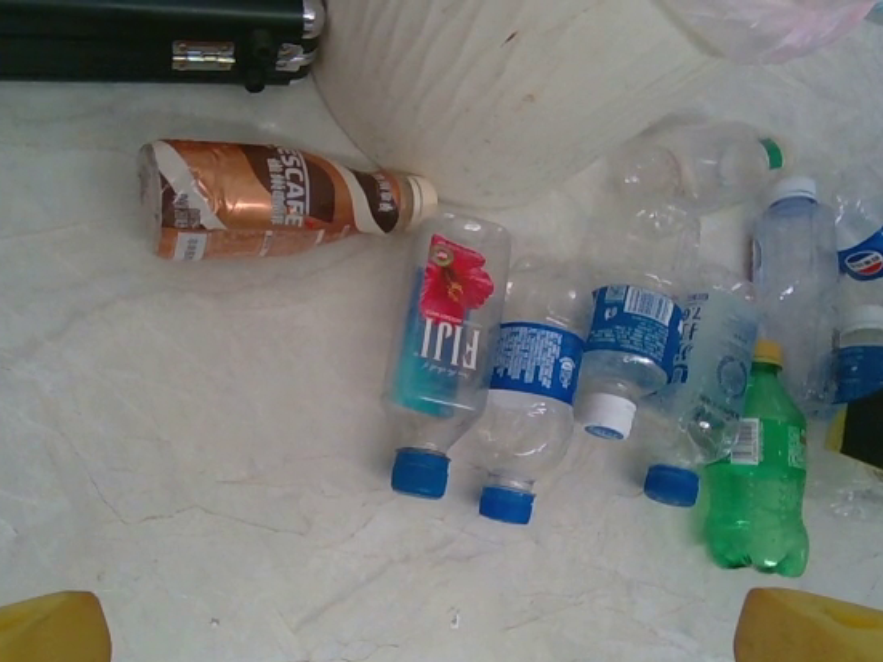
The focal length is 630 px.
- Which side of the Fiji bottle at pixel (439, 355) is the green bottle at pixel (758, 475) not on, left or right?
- Left.
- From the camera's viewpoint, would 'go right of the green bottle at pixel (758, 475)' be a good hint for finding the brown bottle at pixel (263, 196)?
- No.
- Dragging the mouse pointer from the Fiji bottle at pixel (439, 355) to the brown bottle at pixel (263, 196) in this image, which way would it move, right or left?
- Left.
